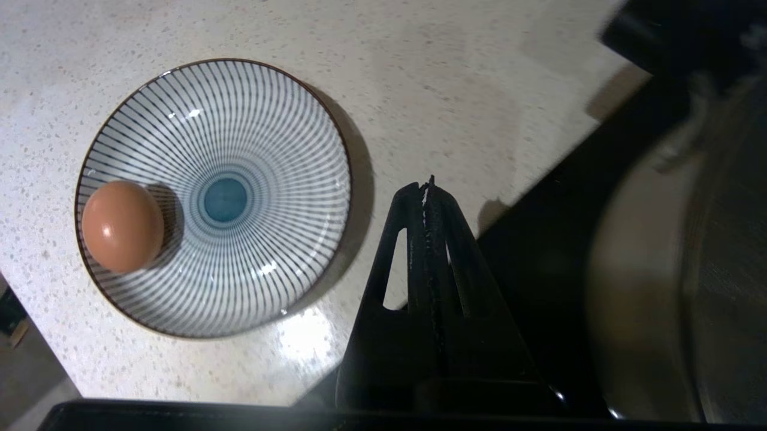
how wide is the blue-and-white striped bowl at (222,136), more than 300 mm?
No
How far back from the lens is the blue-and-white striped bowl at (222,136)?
About 0.268 m
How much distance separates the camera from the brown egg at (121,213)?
About 0.223 m
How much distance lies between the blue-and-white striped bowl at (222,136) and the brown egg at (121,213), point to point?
About 0.081 m
